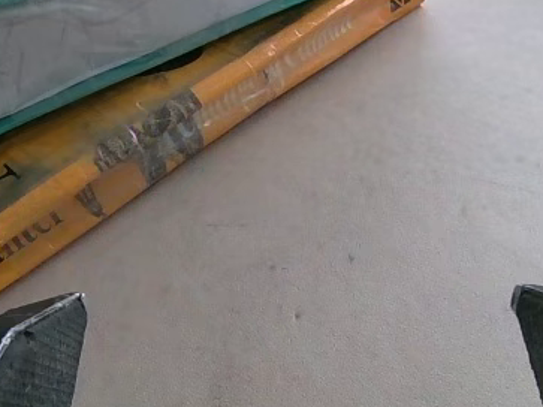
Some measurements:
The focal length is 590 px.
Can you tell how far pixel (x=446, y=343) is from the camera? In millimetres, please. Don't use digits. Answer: One hundred fifty-five millimetres.
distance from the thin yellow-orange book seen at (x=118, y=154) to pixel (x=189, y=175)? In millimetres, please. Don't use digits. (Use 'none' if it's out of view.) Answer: Thirty millimetres.
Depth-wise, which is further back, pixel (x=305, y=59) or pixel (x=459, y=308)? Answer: Pixel (x=305, y=59).
